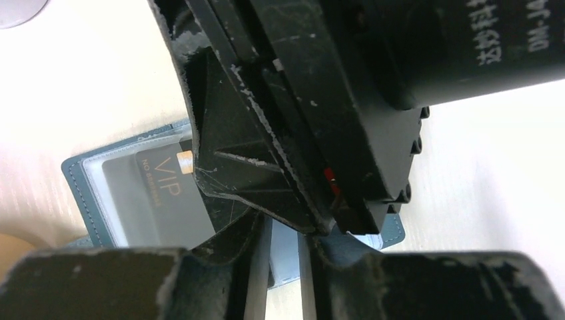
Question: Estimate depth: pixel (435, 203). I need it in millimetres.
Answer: 170 millimetres

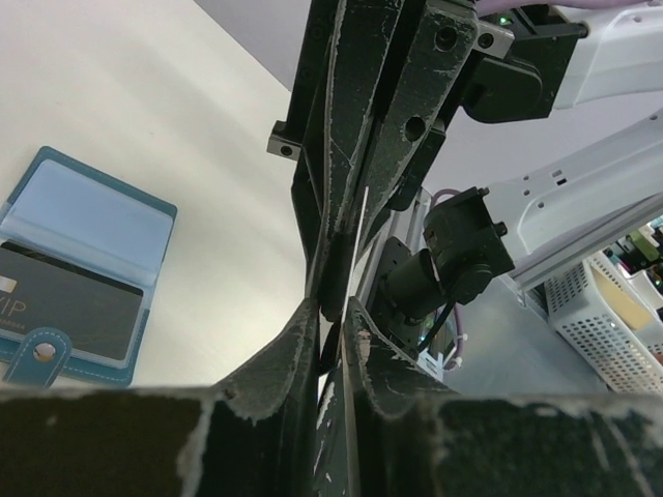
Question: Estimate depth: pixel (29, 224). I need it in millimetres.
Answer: 284 millimetres

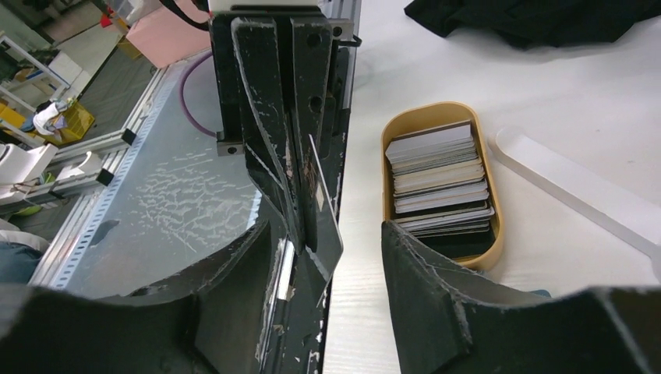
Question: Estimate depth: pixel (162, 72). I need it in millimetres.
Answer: 887 millimetres

